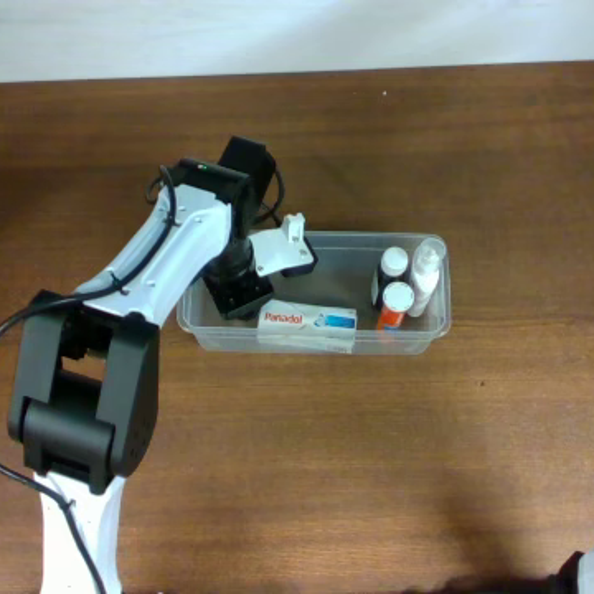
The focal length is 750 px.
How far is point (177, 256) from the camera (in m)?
0.596
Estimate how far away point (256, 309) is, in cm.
90.8
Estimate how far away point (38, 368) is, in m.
0.529
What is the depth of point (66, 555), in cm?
60.9
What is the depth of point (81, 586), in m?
0.627
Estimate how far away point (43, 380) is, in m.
0.530
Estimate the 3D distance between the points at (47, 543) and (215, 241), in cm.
28.6
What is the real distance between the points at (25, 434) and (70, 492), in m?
0.060
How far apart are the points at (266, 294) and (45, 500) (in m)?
0.339
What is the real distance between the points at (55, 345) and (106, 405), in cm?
5.4
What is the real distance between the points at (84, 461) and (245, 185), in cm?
28.7
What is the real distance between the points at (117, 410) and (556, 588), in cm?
45.3
